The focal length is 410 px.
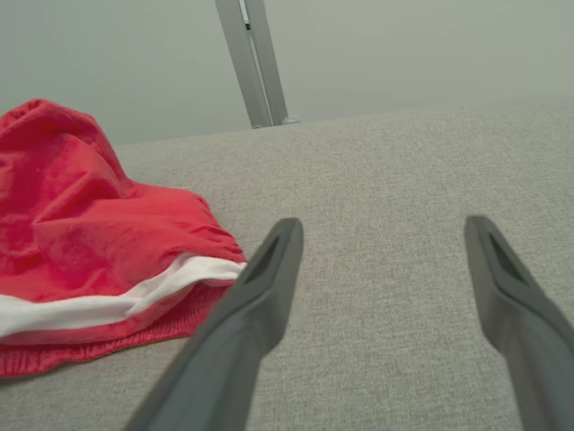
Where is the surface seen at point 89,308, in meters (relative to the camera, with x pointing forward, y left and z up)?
(0.231, 0.098, -0.047)

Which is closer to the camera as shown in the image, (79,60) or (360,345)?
(360,345)

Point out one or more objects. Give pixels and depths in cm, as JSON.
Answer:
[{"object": "garment", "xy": [76, 220], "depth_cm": 25.0}]

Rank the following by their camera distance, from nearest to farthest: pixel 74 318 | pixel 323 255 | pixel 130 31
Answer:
pixel 74 318
pixel 323 255
pixel 130 31

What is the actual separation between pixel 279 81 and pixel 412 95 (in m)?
0.250

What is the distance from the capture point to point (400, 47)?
2.280 feet

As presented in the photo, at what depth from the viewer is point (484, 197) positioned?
27.6 cm

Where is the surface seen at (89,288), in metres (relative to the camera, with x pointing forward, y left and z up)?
(0.252, 0.108, -0.040)

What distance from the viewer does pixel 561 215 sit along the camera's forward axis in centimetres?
24.6

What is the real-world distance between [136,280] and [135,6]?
621 mm

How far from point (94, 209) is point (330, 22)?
1.813ft

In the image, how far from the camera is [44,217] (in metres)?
0.267

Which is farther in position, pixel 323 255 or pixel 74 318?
pixel 323 255

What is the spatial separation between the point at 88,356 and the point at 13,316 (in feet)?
0.131

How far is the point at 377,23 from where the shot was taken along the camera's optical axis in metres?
0.677

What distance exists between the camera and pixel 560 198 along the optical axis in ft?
0.854

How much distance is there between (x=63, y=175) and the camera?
307 millimetres

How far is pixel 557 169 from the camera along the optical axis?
0.288m
